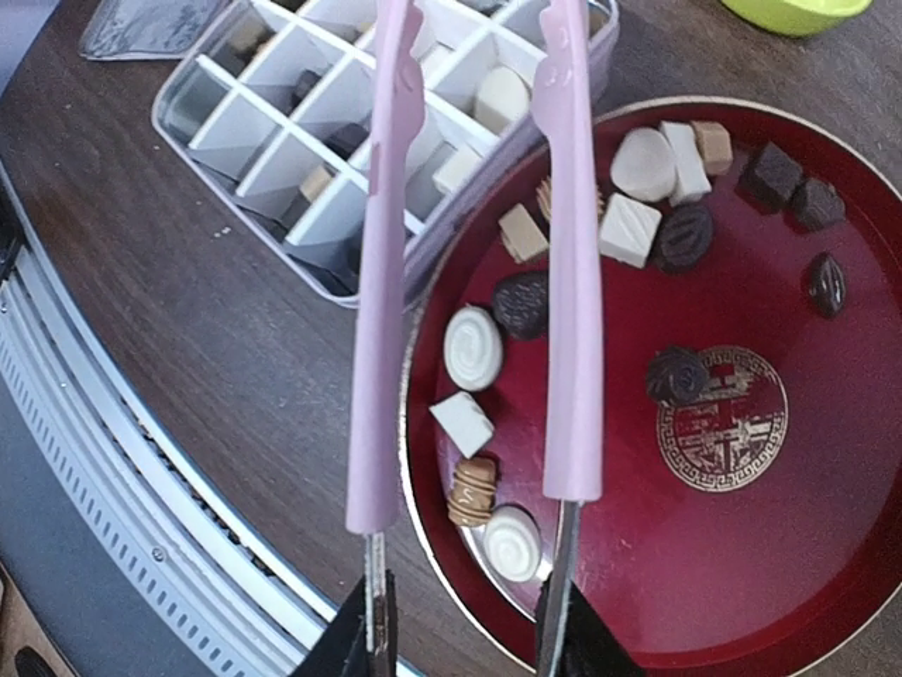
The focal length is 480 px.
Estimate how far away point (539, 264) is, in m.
0.218
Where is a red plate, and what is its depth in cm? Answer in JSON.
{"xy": [750, 578], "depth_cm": 19.5}
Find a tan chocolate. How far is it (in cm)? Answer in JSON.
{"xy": [471, 499], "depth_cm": 20.8}
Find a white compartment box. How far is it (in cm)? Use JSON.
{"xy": [255, 133], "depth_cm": 23.5}
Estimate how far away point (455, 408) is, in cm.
20.1
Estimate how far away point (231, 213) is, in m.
0.257
